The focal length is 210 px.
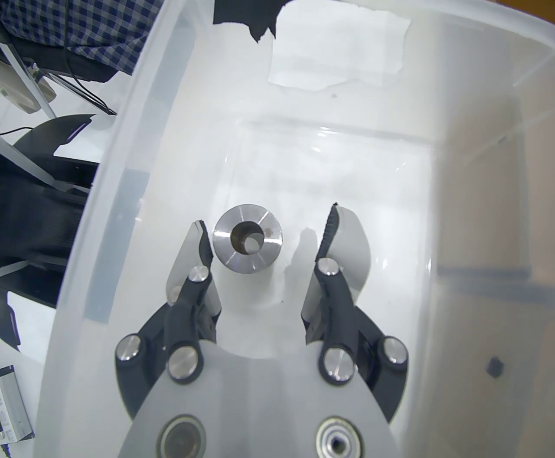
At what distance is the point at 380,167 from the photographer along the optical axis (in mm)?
165

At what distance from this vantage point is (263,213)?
4.27 inches

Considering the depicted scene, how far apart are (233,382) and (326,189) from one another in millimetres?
141

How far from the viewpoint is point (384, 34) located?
95mm

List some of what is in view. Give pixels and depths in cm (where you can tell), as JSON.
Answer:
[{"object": "bin", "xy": [130, 130], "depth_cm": 7.6}, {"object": "ring", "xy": [225, 256]}]

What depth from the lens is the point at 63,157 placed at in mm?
443

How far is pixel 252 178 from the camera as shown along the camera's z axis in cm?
16.9

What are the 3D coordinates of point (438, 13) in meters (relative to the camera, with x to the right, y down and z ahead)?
(0.074, -0.093, 0.080)

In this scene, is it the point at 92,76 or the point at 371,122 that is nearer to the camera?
the point at 371,122

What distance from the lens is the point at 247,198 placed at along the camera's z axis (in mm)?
167

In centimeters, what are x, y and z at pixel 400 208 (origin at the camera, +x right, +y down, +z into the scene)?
(10.0, -1.0, 16.0)

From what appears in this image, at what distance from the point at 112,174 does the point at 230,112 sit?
125 millimetres

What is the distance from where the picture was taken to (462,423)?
0.097 meters

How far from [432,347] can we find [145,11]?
57.1 centimetres

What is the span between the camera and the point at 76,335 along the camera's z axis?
6.5 cm

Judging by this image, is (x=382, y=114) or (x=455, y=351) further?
(x=382, y=114)

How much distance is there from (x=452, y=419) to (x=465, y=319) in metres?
0.058
